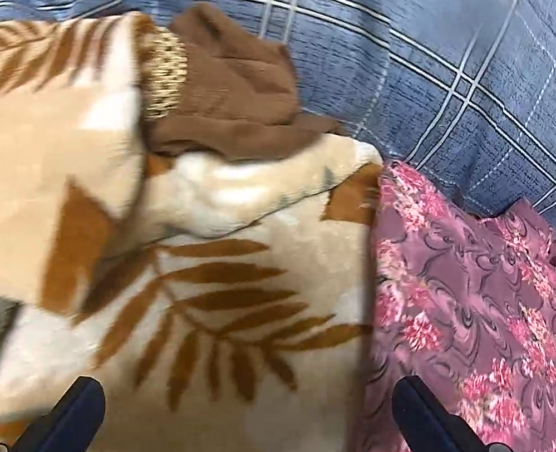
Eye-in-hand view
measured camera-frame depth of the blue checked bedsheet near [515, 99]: 19.3 cm.
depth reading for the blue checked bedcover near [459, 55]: 18.2 cm.
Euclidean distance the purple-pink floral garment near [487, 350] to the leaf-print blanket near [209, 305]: 15.9 cm.
